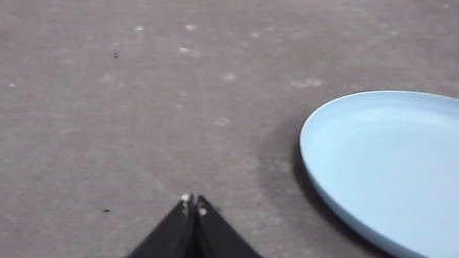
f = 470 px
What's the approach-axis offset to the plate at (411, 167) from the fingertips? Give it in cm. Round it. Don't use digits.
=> Twenty centimetres
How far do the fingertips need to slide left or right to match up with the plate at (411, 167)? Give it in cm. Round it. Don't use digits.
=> Right: sixteen centimetres
